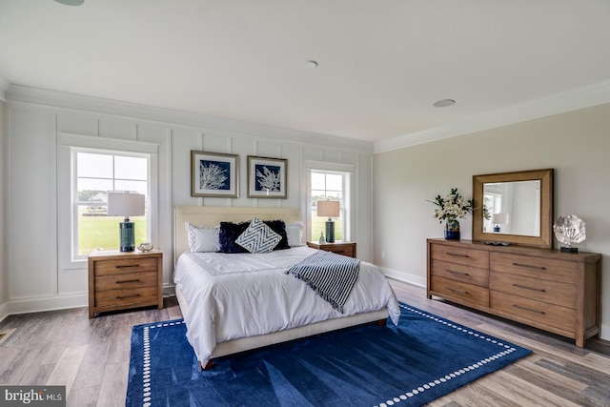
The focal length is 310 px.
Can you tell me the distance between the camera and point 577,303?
2.82 m

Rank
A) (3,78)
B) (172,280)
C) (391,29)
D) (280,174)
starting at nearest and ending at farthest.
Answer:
1. (391,29)
2. (3,78)
3. (172,280)
4. (280,174)

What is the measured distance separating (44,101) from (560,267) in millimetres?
5778

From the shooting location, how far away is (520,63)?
268 cm

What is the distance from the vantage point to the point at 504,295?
337cm

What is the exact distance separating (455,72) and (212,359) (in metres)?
3.29

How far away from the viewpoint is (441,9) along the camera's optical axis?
77.7 inches

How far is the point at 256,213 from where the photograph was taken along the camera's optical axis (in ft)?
15.4

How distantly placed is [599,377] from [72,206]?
5.36m

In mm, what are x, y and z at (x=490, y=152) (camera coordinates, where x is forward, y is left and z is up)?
(4090, -2476, 687)

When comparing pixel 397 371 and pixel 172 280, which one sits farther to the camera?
pixel 172 280

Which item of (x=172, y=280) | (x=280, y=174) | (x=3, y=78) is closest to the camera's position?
(x=3, y=78)

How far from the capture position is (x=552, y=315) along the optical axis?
299 cm

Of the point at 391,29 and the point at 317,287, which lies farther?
the point at 317,287

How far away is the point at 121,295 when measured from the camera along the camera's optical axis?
3.50m

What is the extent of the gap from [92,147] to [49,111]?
0.56 meters

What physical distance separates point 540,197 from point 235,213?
3.88 meters

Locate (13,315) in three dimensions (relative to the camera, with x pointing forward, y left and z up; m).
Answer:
(3.40, 3.23, -1.24)

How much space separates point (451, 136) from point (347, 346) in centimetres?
345

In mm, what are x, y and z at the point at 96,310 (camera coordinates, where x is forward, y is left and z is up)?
(3389, 2305, -1181)

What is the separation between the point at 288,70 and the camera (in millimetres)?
2879

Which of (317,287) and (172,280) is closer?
(317,287)

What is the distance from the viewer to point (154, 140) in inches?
162
